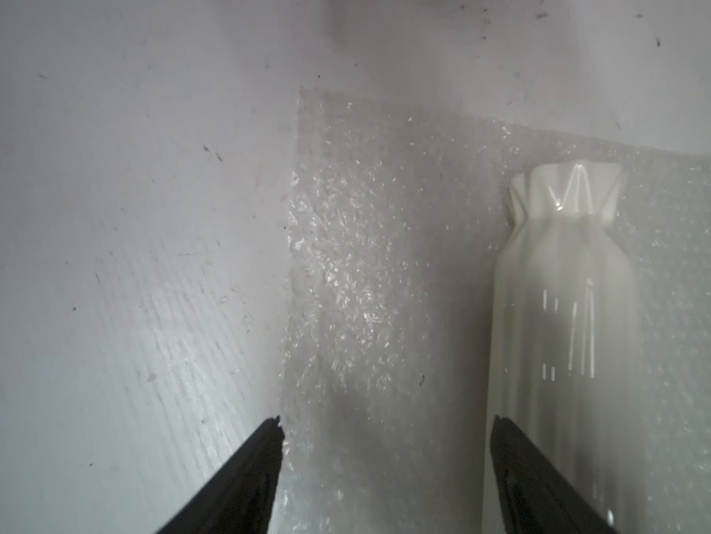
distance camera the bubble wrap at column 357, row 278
15.0 cm.
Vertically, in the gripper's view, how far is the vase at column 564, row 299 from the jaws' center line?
1.7 cm up.
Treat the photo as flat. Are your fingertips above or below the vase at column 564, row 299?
Below.
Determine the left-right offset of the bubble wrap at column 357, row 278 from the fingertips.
1.7 cm to the left.
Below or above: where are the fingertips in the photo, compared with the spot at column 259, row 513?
Above.
